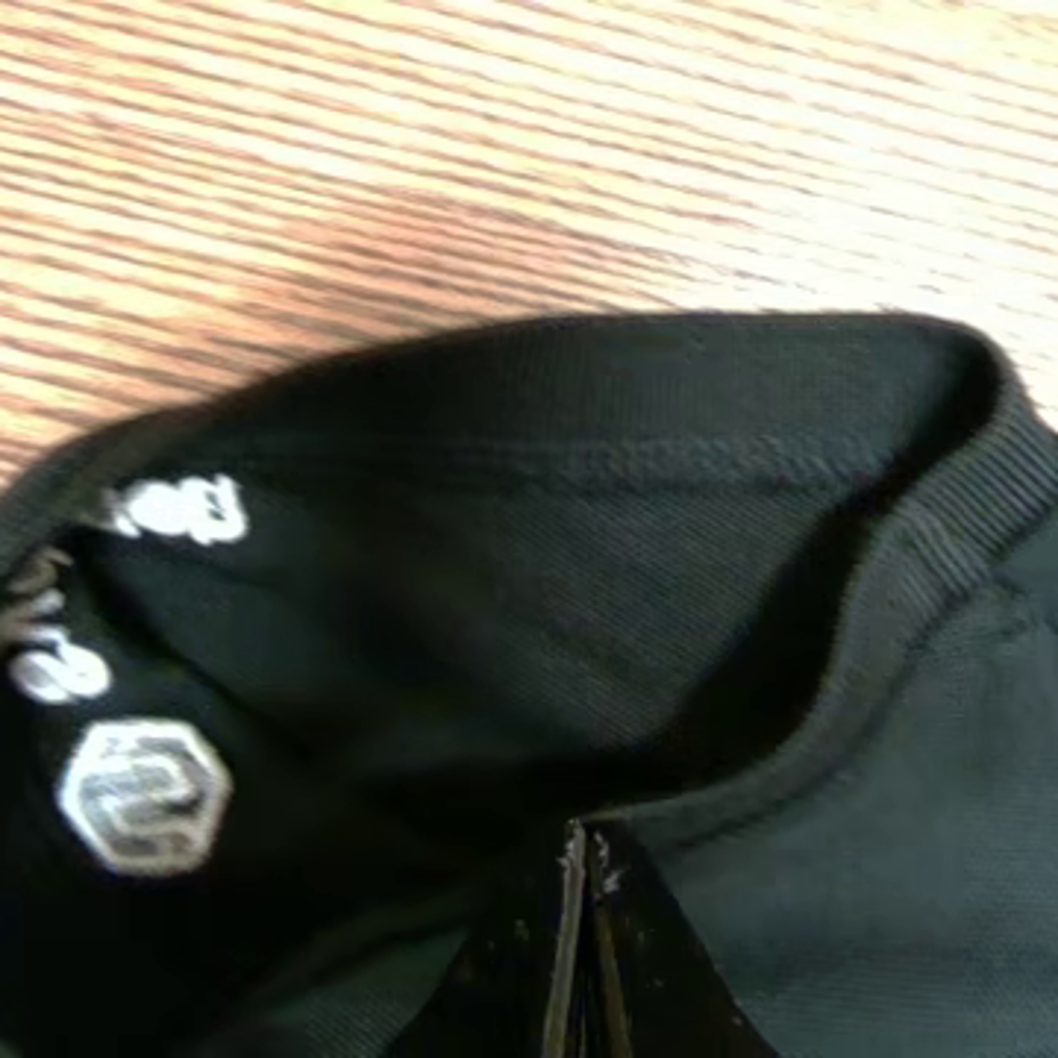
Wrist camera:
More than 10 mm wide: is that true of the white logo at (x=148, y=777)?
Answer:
Yes.
